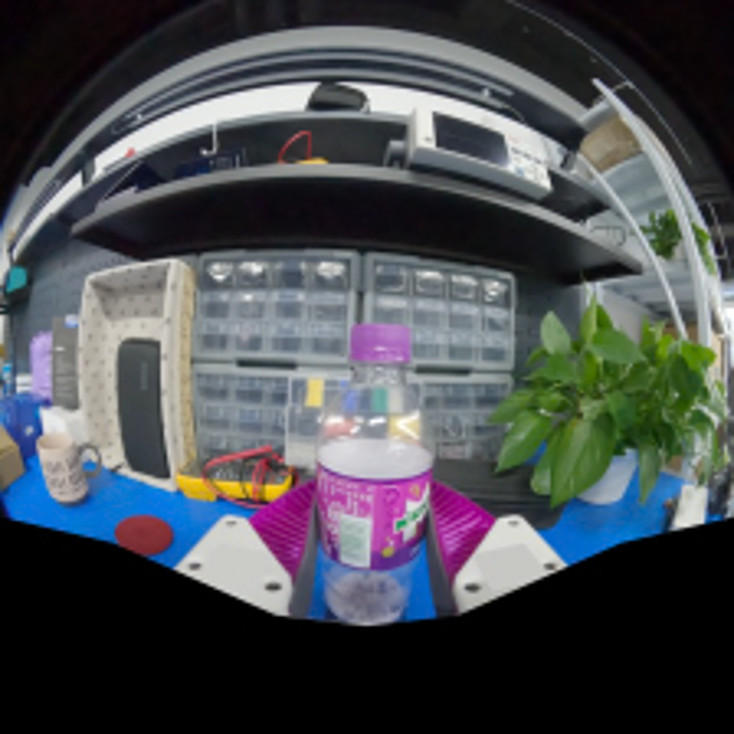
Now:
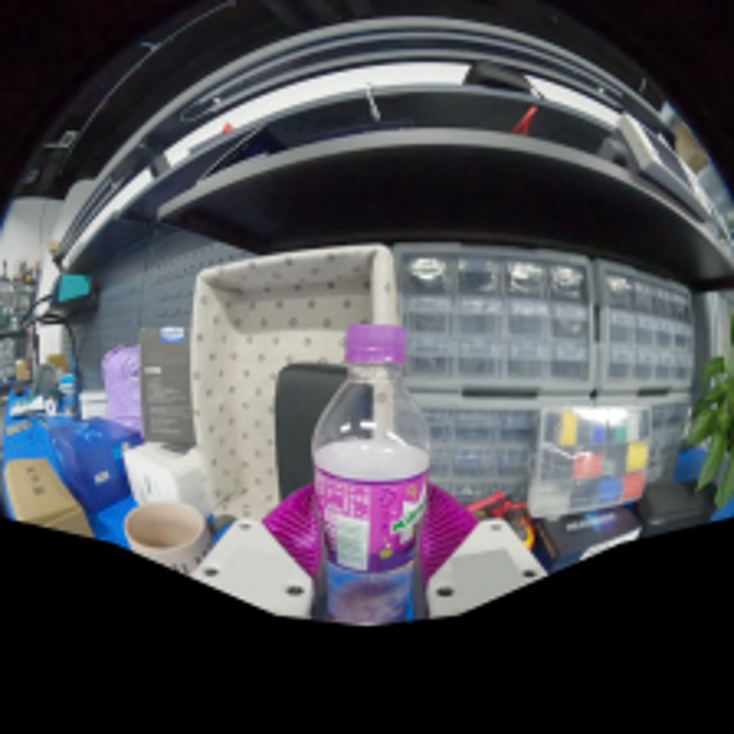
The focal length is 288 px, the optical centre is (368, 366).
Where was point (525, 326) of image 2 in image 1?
[289, 310]
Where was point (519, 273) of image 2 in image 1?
[287, 269]
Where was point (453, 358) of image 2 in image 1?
[231, 336]
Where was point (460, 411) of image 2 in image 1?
[234, 377]
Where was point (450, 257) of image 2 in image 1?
[236, 260]
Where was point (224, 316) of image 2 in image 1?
[100, 307]
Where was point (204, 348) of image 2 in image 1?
[85, 330]
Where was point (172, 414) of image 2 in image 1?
[68, 382]
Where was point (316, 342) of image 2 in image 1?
[147, 326]
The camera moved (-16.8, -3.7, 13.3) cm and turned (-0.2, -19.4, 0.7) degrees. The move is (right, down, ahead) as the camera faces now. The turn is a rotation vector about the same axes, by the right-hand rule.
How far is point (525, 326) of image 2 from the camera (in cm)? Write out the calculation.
Match in image 1: (289, 310)
Lens distortion: too large to triangulate
Depth by eye ≈ 30.9 cm
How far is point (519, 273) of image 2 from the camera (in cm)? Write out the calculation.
Match in image 1: (287, 269)
Lens distortion: too large to triangulate
Depth by eye ≈ 30.5 cm
